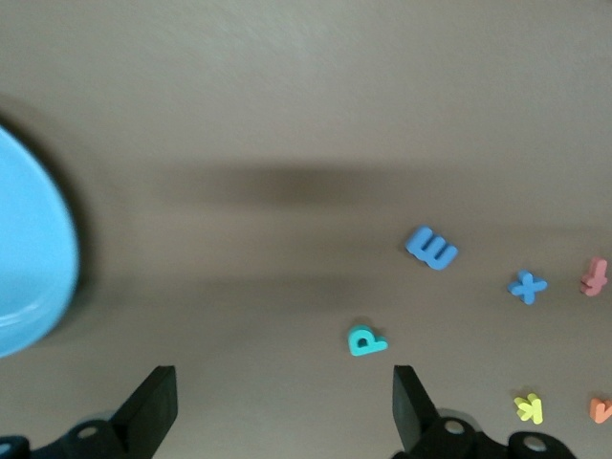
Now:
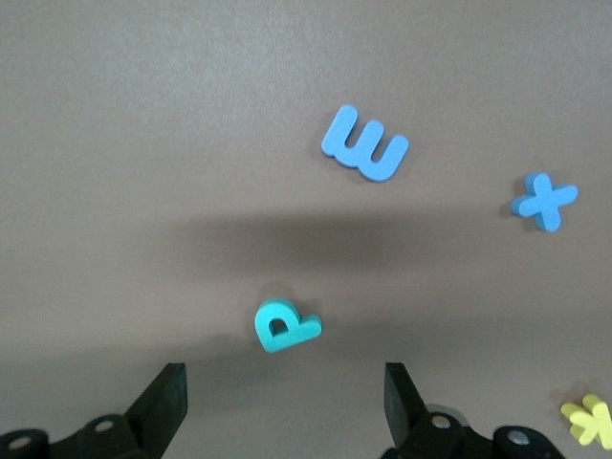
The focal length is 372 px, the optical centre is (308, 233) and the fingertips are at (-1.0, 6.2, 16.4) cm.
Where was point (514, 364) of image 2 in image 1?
[492, 374]
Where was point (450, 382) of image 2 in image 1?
[454, 383]
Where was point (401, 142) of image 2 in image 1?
[453, 249]
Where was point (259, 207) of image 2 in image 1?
[363, 275]
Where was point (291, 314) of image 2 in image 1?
[371, 336]
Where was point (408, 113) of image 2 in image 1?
[460, 234]
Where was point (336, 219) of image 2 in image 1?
[407, 287]
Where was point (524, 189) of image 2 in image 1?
[517, 278]
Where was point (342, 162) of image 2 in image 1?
[418, 258]
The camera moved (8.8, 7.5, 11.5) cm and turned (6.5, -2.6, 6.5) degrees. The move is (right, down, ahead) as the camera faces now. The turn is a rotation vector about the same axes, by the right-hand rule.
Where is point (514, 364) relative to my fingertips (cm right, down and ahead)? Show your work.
Same point in image 1: (492, 374)
Lens distortion: small
Corrected for the turn = (492, 374) rotated by (-6.5, 2.6, -6.5) degrees = (542, 404)
Disparity in y = 404 − 364 = 40 px
Pixels from centre = 404 − 233 = 171 px
Depth = (focal length × move down − pixels from centre × move ahead) / disparity = (372 × 7.5 − 171 × 11.5) / 40 = (2790 − 1966.5) / 40 = 823.5 / 40 = 20.6 cm
Right of the camera ≈ 11.6 cm
Down from the camera ≈ 7.3 cm
From the fingertips = (right, down, depth) − fingertips = (11.6, 7.3, 20.6) − (-1.0, 6.2, 16.4) = (12.6, 1.1, 4.2) cm
Between the fingers? no
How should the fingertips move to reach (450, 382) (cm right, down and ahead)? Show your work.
Same point in image 1: (454, 383)
Lens distortion: small
Corrected for the turn = (454, 383) rotated by (-6.5, 2.6, -6.5) degrees = (502, 418)
Disparity in x = 502 − 450 = 52 px
Pixels from centre = 502 − 308 = 194 px
Depth = (focal length × move right − pixels from centre × move ahead) / disparity = (372 × 8.8 − 194 × 11.5) / 52 = (3273.6 − 2231) / 52 = 1042.6 / 52 = 20.0 cm
Right of the camera = (x − centre x) × depth / focal length = (450 − 308) × 20.0 / 372 = 7.6 cm
Down from the camera = (y − centre y) × depth / focal length = (382 − 233) × 20.0 / 372 = 8.0 cm
From the fingertips = (right, down, depth) − fingertips = (7.6, 8.0, 20.0) − (-1.0, 6.2, 16.4) = (8.6, 1.8, 3.6) cm
Between the fingers? no
